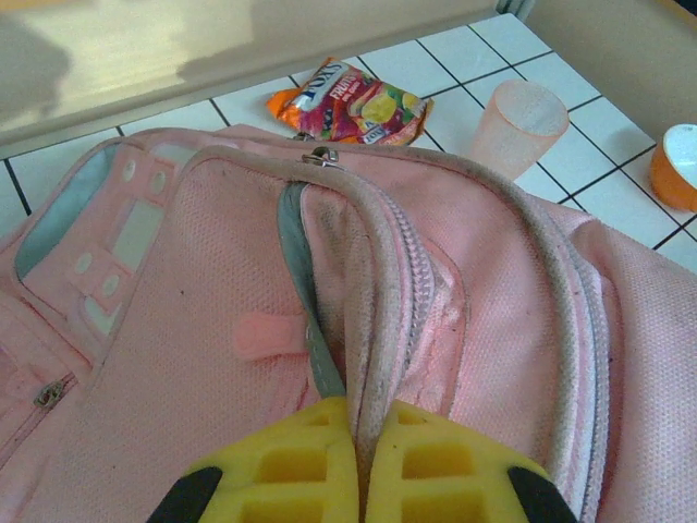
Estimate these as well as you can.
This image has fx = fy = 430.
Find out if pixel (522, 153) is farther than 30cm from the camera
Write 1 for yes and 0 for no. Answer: 1
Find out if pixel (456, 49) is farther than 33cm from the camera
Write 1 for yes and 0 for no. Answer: 1
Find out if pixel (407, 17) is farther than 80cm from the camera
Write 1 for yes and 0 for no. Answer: 0
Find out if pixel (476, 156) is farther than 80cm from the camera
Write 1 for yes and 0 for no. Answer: 0
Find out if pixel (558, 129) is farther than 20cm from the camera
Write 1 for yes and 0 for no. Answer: 1
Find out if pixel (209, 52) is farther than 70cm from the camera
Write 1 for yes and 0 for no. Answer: 0
